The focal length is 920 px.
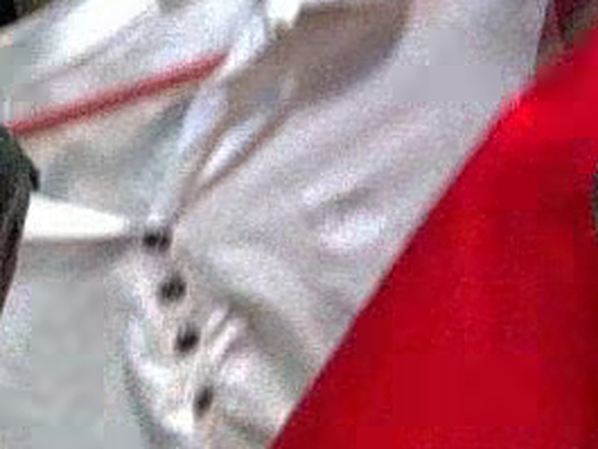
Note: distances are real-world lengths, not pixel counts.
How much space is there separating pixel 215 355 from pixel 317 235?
0.186ft

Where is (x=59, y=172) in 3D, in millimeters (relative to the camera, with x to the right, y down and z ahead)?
(-77, -17, 292)

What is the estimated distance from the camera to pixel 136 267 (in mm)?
313

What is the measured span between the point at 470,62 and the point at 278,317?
0.371 ft

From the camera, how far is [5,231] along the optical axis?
0.09m

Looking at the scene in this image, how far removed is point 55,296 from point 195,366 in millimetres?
58

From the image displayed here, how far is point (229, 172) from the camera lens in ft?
1.01

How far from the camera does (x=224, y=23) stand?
0.941ft

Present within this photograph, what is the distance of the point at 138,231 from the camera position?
0.31 metres

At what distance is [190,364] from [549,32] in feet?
0.58

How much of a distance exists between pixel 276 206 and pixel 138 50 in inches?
2.83

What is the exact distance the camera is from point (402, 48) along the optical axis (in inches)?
12.19

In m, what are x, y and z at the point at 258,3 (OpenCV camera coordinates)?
(-0.013, -0.070, 0.285)

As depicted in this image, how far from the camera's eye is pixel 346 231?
331 millimetres

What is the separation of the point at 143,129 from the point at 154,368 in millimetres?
90

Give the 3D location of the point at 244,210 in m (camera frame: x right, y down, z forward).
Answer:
(-0.019, -0.005, 0.314)

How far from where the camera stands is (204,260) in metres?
0.32

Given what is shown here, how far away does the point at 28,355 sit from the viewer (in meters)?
0.32
